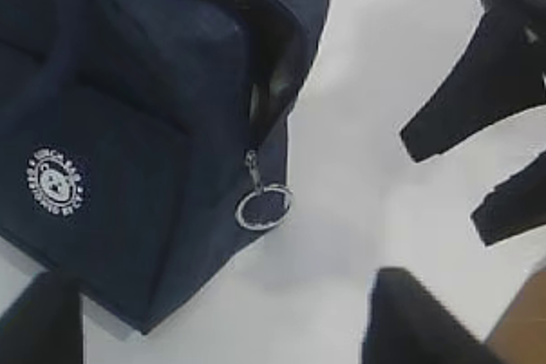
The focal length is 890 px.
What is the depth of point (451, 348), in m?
0.094
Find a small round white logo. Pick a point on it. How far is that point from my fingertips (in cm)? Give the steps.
Where the fingertips would meet: pixel (222, 332), depth: about 12.0 cm
Small round white logo: pixel (56, 182), depth: about 43.0 cm
Forward = object depth - fingertip depth = 43.0 - 12.0 = 31.0 cm
Right of the fingertips: about -7.4 cm
Down from the fingertips: about 0.9 cm
Distance = sqrt(forward^2 + right^2 + down^2) = sqrt(31.0^2 + (-7.4)^2 + 0.9^2) = 31.9 cm
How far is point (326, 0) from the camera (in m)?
0.415
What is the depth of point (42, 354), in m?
0.094
